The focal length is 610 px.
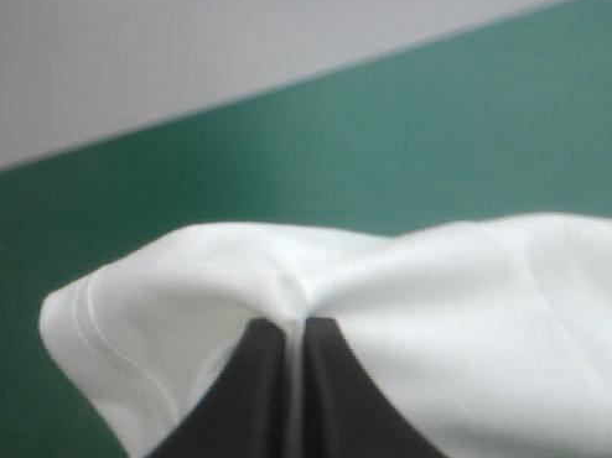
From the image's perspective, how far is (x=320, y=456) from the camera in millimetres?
86

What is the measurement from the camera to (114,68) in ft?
2.301

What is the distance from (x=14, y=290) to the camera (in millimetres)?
559

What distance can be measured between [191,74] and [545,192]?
1.282 ft

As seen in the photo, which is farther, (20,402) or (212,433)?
(20,402)

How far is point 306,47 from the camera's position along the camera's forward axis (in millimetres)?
671

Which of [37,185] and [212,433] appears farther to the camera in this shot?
[37,185]

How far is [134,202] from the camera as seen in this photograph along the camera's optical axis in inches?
23.49

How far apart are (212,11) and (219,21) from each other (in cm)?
2.2

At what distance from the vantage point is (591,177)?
0.521 meters

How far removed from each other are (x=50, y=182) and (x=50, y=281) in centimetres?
12.6

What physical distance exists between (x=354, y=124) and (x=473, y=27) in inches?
6.79

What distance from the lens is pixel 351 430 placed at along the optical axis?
0.079 m

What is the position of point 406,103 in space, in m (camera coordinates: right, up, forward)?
(0.100, 0.125, 0.606)

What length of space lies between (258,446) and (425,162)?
1.663 ft

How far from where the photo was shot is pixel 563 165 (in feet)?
1.750

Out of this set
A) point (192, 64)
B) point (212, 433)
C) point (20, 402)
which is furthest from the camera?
point (192, 64)

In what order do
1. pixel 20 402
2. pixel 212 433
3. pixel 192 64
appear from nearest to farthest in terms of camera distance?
pixel 212 433, pixel 20 402, pixel 192 64

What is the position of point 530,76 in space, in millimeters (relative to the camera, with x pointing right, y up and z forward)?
(218, 149, 596)

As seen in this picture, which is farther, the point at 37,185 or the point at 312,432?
the point at 37,185

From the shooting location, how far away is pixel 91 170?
0.632 metres

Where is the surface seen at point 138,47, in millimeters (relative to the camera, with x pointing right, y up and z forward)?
(-198, 215, 712)

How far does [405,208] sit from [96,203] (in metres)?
0.303
